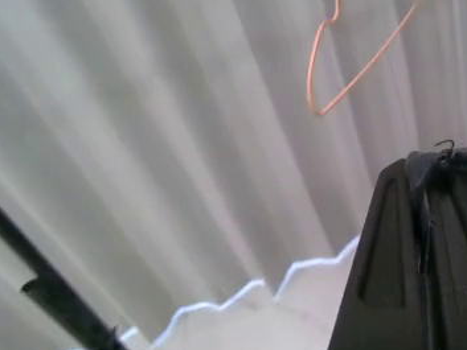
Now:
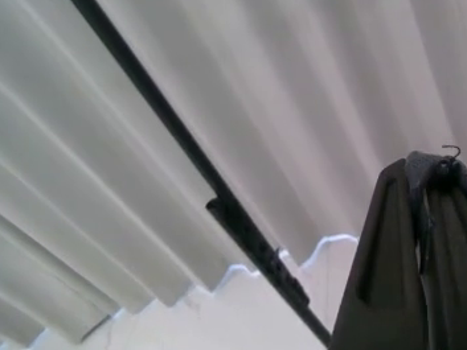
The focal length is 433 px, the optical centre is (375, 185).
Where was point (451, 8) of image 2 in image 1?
[300, 80]
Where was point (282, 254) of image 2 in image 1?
[128, 331]
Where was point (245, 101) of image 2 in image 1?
[83, 166]
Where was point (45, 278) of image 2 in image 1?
out of view
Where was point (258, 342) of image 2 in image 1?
out of view
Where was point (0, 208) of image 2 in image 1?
out of view
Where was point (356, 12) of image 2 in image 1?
[207, 80]
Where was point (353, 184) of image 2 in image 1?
[211, 249]
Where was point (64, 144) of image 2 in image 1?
out of view
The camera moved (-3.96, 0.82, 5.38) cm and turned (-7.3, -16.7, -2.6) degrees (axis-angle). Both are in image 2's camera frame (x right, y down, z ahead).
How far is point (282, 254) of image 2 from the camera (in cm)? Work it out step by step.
Match in image 1: (128, 331)
Lens distortion: small
Without the rotation = (128, 331) rotated by (7.3, 16.7, 2.6) degrees = (276, 252)
Shift in x = 276 - 282 = -6 px, too small to triangulate
Estimated depth ≈ 153.6 cm
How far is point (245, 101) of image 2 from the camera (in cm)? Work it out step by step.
Match in image 1: (83, 166)
Lens distortion: too large to triangulate
Estimated depth ≈ 119.2 cm
